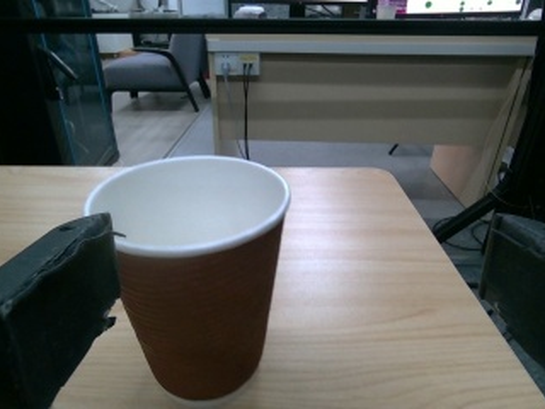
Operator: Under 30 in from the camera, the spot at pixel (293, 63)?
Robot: No.
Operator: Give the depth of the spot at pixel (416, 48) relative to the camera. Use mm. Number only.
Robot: 1363
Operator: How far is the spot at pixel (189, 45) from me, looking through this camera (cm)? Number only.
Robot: 317.8
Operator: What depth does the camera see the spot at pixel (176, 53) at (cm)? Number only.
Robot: 319.4
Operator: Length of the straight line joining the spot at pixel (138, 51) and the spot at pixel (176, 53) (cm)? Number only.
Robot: 36.2
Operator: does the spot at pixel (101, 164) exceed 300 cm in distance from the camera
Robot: No.
